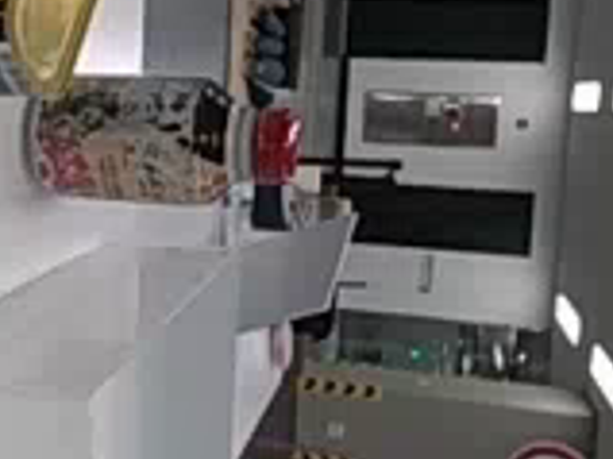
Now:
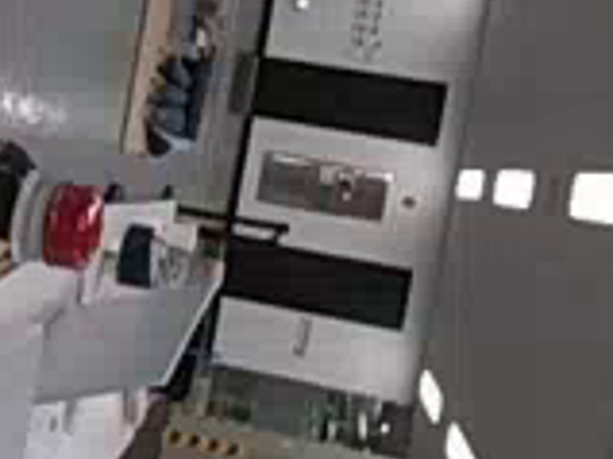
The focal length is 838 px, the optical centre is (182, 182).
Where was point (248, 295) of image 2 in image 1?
[367, 237]
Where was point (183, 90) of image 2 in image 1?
[278, 40]
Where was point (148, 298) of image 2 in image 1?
[291, 237]
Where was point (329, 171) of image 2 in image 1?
[434, 103]
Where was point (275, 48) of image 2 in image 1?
out of view
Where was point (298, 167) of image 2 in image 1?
[402, 103]
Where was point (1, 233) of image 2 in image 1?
[218, 158]
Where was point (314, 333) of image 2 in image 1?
[437, 269]
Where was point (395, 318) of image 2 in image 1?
[520, 244]
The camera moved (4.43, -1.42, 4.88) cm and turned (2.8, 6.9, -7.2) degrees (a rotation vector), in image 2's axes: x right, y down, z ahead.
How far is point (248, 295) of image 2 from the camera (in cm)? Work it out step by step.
Same point in image 1: (367, 237)
Lens distortion: small
Without the rotation = (367, 237) rotated by (-2.8, -6.9, 7.2) degrees = (254, 293)
Disparity in x = 254 - 248 = 6 px, too small to triangulate
Depth by eye ≈ 846.5 cm
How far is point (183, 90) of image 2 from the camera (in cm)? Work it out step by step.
Same point in image 1: (278, 40)
Lens distortion: small
Without the rotation = (278, 40) rotated by (-2.8, -6.9, 7.2) degrees = (191, 89)
Disparity in x = 191 - 183 = 8 px, too small to triangulate
Depth by eye ≈ 522.9 cm
